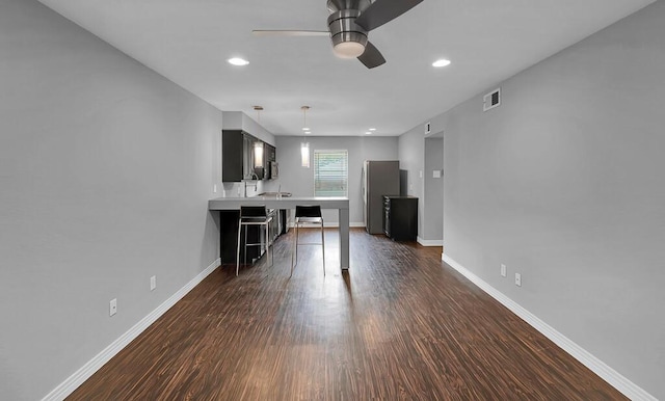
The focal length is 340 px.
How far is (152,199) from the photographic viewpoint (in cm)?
316

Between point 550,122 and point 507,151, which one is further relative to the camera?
point 507,151

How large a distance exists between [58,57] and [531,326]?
4127mm

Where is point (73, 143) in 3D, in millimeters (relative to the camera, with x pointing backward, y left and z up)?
(-2184, 1679, 367)

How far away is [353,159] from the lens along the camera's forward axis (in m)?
8.91

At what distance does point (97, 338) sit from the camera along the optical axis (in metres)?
2.40

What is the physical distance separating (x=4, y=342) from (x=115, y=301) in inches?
35.1

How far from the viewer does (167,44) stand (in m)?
2.58

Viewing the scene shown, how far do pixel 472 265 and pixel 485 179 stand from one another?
3.86 feet

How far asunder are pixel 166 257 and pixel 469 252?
3673 mm

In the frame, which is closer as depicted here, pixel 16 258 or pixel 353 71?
pixel 16 258

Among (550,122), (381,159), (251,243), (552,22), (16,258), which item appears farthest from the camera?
(381,159)

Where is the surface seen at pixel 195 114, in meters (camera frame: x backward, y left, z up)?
(-4.18, 1.70, 1.06)

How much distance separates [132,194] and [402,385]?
2.56m

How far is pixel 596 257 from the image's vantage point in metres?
2.39

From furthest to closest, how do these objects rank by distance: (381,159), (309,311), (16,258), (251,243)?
(381,159), (251,243), (309,311), (16,258)

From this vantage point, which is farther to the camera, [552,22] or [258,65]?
[258,65]

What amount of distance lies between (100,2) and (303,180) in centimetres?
697

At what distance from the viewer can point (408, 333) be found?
9.48 ft

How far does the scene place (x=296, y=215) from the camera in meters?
4.68

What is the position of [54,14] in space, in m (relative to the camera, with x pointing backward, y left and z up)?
(-2.04, 1.68, 1.13)

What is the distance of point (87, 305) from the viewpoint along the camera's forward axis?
231cm

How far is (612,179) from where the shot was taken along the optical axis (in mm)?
2248
